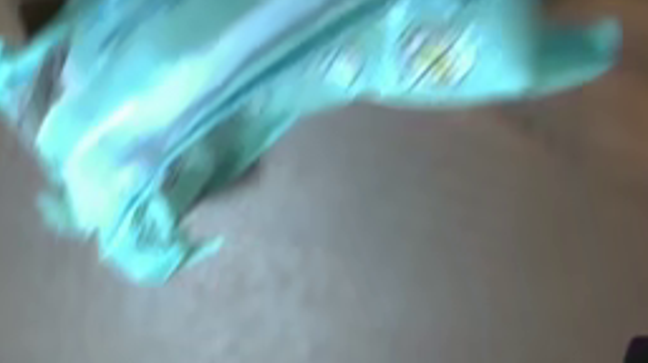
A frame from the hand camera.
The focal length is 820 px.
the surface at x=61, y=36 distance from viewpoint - 6.0 inches
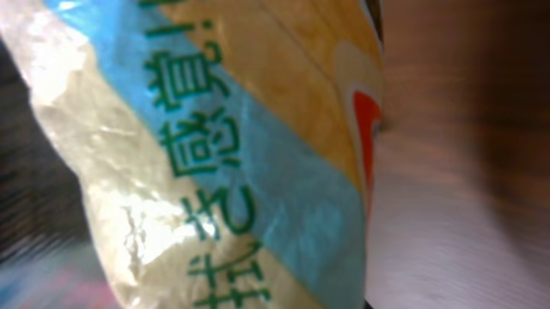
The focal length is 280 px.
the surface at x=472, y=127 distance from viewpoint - 7.5 inches
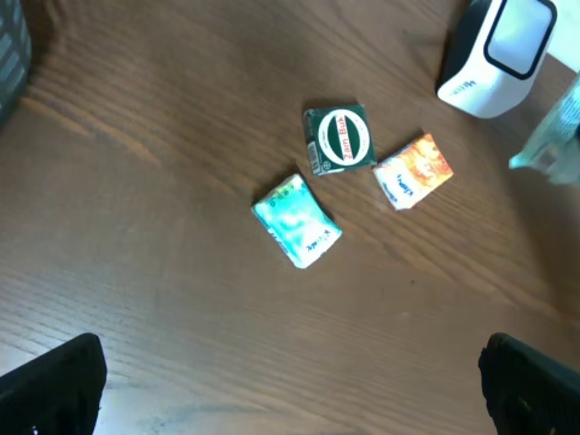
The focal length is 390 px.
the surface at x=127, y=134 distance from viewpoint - 13.8 inches
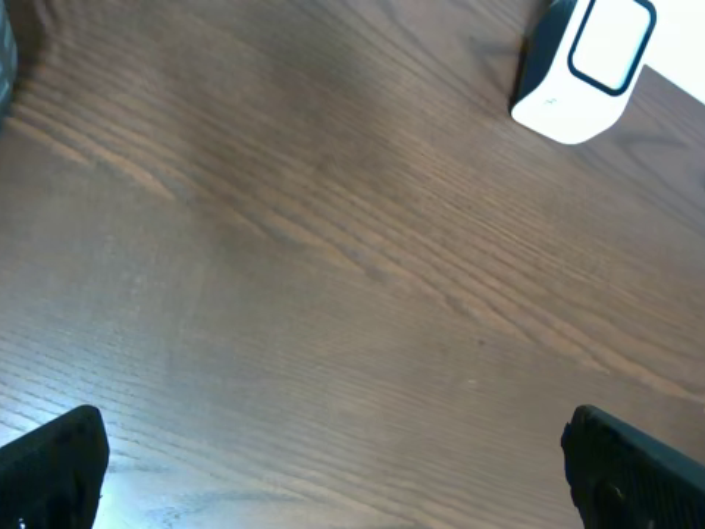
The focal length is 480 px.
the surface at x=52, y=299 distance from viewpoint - 12.4 inches
